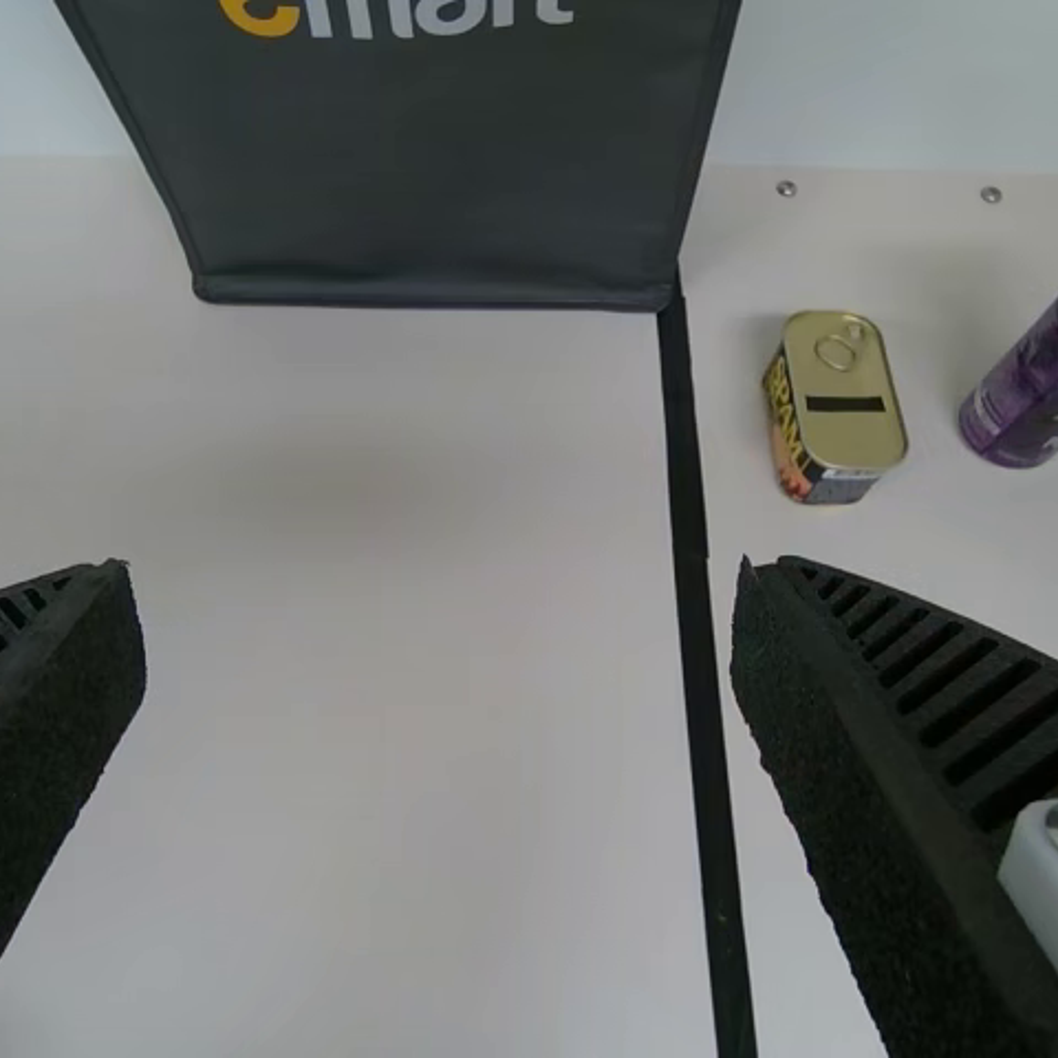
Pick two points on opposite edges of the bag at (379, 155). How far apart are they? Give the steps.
Actual size ≈ 29.3 cm
Edge pixels: (142, 155), (702, 155)
Size in pixels = 702 − 142 = 560 px
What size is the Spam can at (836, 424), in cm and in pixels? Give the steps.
Actual size ≈ 11.0 cm
Edge pixels: (821, 312), (848, 504)
Size in pixels = √((848 − 821)² + (504 − 312)²) = 194 px
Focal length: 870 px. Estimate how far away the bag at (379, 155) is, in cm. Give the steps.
Depth = focal length × actual size ÷ size in pixels = 870 × 29.3 ÷ 560 = 45.5 cm
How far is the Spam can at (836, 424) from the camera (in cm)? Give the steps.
Depth = focal length × actual size ÷ size in pixels = 870 × 11.0 ÷ 194 = 49.3 cm
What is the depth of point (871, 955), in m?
0.076
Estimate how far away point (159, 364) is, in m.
0.526
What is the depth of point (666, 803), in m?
0.420
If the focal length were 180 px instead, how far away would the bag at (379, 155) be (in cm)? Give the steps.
Depth = focal length × actual size ÷ size in pixels = 180 × 29.3 ÷ 560 = 9.4 cm
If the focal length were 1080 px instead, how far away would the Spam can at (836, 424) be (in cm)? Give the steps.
Depth = focal length × actual size ÷ size in pixels = 1080 × 11.0 ÷ 194 = 61.2 cm
